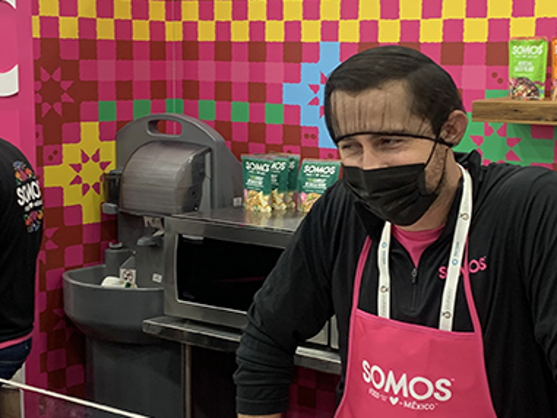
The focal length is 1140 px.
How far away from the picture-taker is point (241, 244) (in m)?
3.98

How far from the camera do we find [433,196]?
212cm

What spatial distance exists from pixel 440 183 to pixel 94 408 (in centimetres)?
75

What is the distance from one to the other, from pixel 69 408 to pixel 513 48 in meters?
2.23

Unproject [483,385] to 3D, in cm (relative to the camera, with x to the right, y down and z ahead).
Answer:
(38, 33, 208)

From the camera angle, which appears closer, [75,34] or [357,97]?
[357,97]

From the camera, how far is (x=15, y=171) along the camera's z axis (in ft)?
11.5

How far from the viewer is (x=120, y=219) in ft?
15.2

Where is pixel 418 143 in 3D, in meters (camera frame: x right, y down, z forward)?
(0.26, -0.12, 2.09)

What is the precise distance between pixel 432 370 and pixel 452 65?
6.92ft

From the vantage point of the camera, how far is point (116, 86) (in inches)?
187

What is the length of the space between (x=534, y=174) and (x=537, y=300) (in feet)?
0.77

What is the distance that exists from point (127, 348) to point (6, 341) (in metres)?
0.83

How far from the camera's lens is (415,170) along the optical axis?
2.08 meters

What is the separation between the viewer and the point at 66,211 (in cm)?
460

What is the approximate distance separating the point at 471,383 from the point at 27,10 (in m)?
2.85

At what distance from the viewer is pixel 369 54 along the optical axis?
6.93 feet

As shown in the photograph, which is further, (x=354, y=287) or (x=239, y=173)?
(x=239, y=173)

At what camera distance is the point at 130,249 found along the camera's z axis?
457 centimetres

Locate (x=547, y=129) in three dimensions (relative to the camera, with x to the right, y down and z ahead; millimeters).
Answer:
(913, -271, 3803)

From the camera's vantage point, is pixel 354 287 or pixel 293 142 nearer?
pixel 354 287
